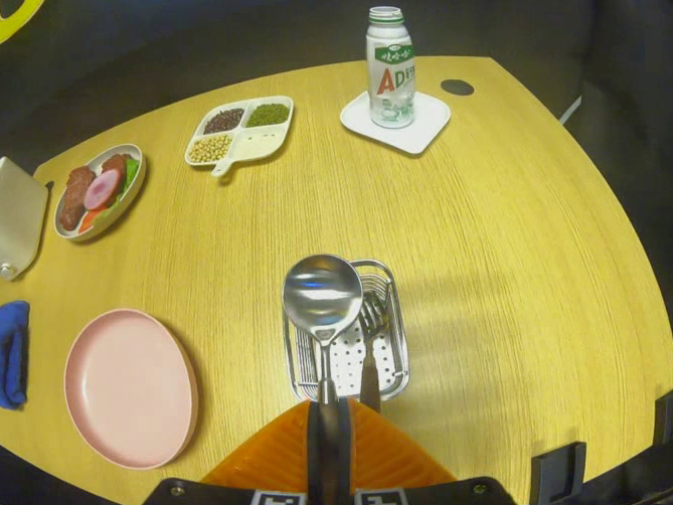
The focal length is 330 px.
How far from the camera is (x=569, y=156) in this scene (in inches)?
14.79

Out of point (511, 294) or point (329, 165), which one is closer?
point (511, 294)

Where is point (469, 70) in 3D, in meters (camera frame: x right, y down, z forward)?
(0.254, -0.406, 0.507)

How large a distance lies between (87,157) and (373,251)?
69.4cm

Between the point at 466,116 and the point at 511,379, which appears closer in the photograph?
the point at 511,379

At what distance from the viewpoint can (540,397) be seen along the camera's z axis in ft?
0.78

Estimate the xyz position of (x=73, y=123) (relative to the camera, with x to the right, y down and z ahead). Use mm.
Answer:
(-648, -391, 566)

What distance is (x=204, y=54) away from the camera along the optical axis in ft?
1.65

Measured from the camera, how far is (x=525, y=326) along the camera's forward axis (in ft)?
0.90

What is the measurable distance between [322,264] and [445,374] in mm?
183

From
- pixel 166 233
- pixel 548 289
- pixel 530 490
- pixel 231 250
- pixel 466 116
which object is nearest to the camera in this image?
pixel 530 490

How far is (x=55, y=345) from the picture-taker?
0.33m

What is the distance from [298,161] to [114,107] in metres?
0.55

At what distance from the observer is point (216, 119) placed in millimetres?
499

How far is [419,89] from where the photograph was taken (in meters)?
0.48

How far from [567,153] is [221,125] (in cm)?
53.9

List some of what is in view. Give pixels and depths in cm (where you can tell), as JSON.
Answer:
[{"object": "plate", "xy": [132, 386], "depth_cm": 28.2}, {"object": "plastic bottle", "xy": [390, 66], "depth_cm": 32.6}, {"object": "spoon", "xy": [323, 295], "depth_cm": 16.1}, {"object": "holder", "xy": [352, 338]}, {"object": "crumpled blue cloth", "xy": [1, 352]}, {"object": "boxy cream toaster", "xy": [3, 216]}]

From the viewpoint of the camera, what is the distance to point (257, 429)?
10.19 inches
